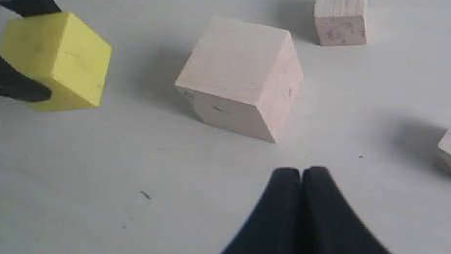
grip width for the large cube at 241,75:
4.3 inches
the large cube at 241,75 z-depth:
16.1 inches
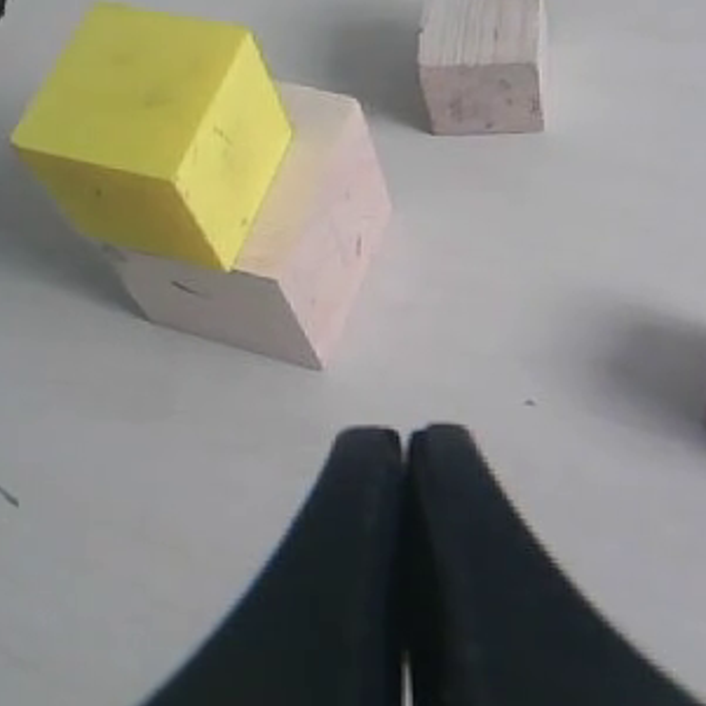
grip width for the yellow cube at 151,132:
3.2 inches
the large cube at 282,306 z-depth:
16.2 inches
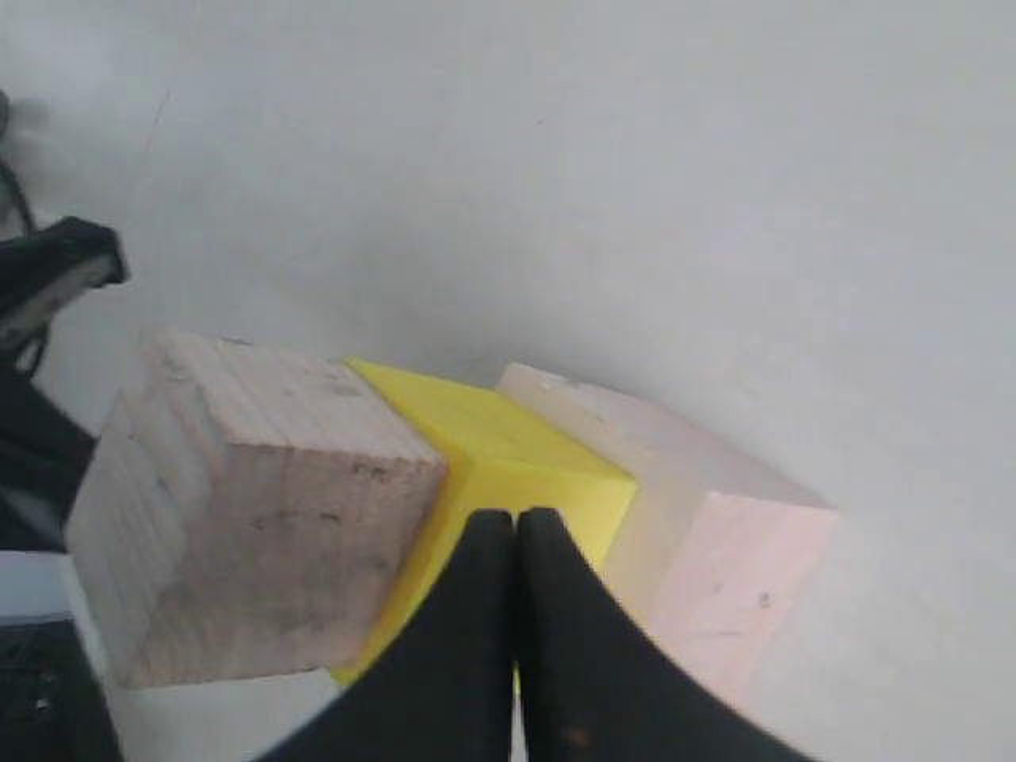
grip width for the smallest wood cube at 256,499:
2.6 inches
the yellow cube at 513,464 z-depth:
6.6 inches
